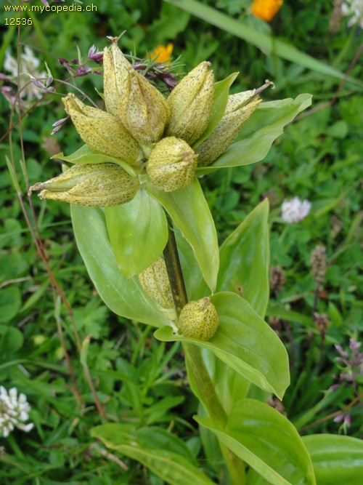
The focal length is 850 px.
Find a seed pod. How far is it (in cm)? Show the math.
Position in the image: (91, 186)
Endpoints: (30, 189), (139, 183)
Span in pixels = √((139 - 30)² + (189 - 183)²) = 109 px
Physical span ≈ 3.3 cm
Depth = focal length × physical span / span in pixels = 850 × 3.3 / 109 = 25.7 cm
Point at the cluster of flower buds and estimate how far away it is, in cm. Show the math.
Position in the image: (148, 130)
Endpoints: (30, 189), (259, 91)
Span in pixels = √((259 - 30)² + (189 - 91)²) = 249 px
Physical span ≈ 7.3 cm
Depth = focal length × physical span / span in pixels = 850 × 7.3 / 249 = 24.9 cm
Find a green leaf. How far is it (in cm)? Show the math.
Position in the image: (244, 344)
Endpoints: (165, 326), (289, 376)
Span in pixels = √((289 - 165)² + (376 - 326)²) = 134 px
Physical span ≈ 4.5 cm
Depth = focal length × physical span / span in pixels = 850 × 4.5 / 134 = 28.5 cm
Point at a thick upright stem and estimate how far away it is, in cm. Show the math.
Position in the image: (175, 273)
Endpoints: (169, 221), (178, 315)
Span in pixels = √((178 - 169)² + (315 - 221)²) = 94 px
Physical span ≈ 3.2 cm
Depth = focal length × physical span / span in pixels = 850 × 3.2 / 94 = 28.9 cm
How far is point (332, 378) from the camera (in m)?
0.368
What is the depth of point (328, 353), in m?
0.384
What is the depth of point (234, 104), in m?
0.260
